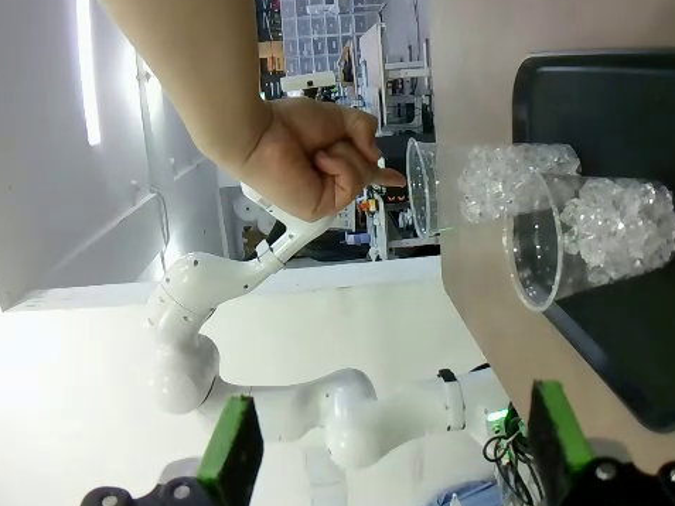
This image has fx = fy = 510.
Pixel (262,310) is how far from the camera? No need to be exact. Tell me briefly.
Pixel (262,310) is at a depth of 1.9 metres.
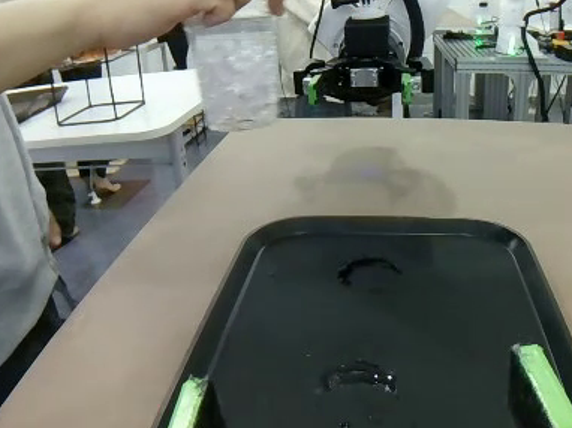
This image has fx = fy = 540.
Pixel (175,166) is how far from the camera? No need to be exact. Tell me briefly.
Pixel (175,166) is at a depth of 1.1 metres.
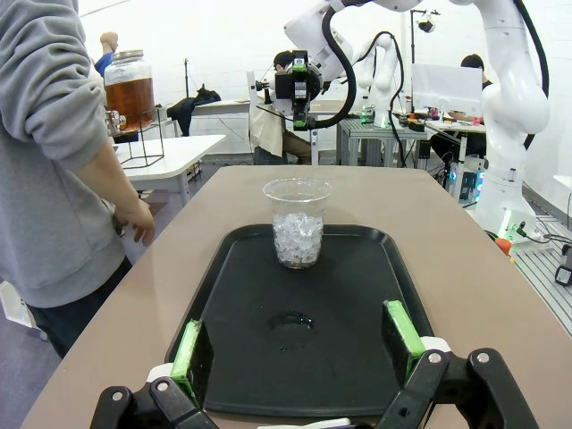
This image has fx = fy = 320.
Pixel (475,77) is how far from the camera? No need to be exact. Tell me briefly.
Pixel (475,77) is at a depth of 1.9 metres.
